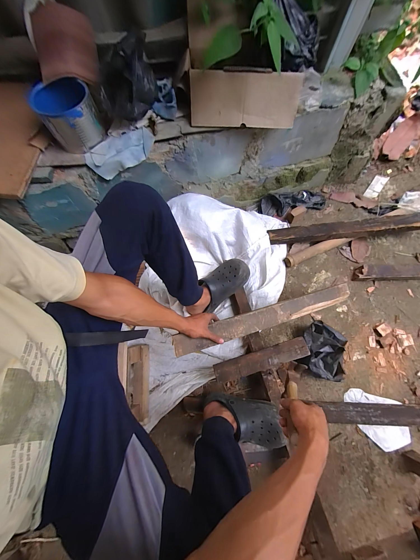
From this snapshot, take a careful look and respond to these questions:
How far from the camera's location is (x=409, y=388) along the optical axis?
763 millimetres

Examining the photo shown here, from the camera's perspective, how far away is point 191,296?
26.19 inches

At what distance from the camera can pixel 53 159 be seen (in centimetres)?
64.2

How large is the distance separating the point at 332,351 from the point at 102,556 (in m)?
0.714

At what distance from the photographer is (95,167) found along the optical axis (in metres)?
0.645

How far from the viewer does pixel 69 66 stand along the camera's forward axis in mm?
581

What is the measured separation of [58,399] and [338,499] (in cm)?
90.3

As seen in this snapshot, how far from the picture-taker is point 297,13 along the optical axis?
1.840 feet

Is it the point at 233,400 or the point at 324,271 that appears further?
the point at 324,271

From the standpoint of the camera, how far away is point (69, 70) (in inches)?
23.08

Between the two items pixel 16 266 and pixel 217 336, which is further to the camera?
pixel 217 336

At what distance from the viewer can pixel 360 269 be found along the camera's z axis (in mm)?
896

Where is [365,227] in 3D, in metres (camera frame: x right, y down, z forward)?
(0.636, -0.215, 0.862)

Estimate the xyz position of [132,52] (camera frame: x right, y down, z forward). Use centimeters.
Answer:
(-19.2, -56.5, 52.3)

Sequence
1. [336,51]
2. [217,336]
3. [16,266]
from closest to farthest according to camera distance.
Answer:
[16,266] → [217,336] → [336,51]

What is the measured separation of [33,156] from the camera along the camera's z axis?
0.642 meters

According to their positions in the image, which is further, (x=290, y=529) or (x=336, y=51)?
(x=336, y=51)

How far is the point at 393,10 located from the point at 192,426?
59.87 inches

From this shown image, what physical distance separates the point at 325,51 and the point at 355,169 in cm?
47.2

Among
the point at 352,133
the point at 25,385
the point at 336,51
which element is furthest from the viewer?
the point at 352,133

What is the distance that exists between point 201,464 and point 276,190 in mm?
1024

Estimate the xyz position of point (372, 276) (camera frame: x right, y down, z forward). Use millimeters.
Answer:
(663, -13, 858)

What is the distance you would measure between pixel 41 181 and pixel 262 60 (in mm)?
723
